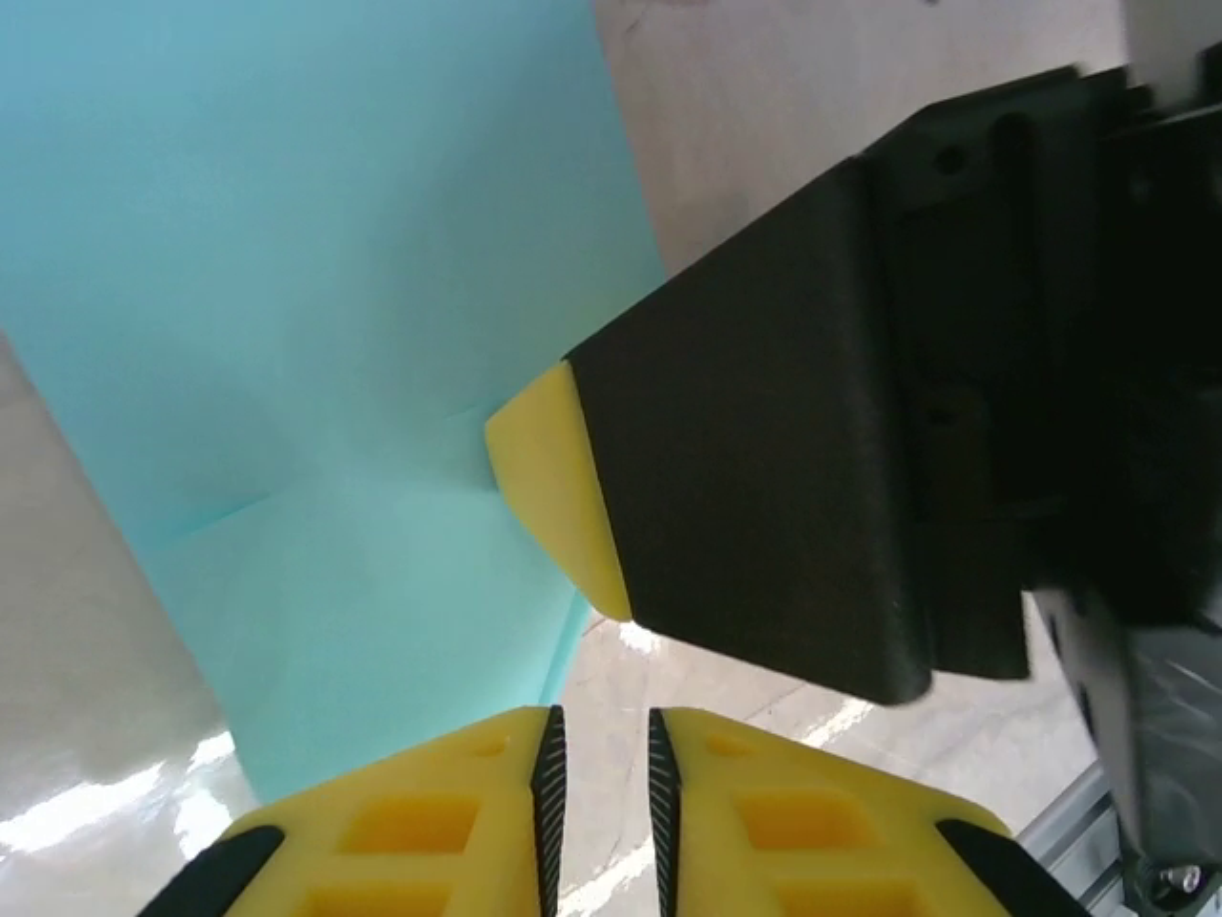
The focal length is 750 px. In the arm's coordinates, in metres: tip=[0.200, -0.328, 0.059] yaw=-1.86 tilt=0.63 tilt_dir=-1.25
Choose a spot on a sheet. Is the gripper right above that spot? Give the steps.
Sheet: at (344, 289)
Going straight down, the gripper lands at: (478, 642)
Error right in the picture ≈ -0.021 m
Error up in the picture ≈ 0.059 m
Picture right, in the arm's axes = (cos(yaw), sin(yaw)) = (cos(-1.86), sin(-1.86)) = (-0.285, -0.958)
Picture up, in the arm's axes = (-sin(yaw), cos(yaw)) = (0.958, -0.285)
Move = error right * picture right + error up * picture up = -0.021 * (-0.285, -0.958) + 0.059 * (0.958, -0.285) = (0.063, 0.003) m
Goal = tip + move = (0.200, -0.328) + (0.063, 0.003) = (0.263, -0.325) m
Distance to move = sqrt(0.063^2 + 0.003^2) = 0.063 m
Lined up (within 0.02 m)? 0.063 >= 0.02, so no
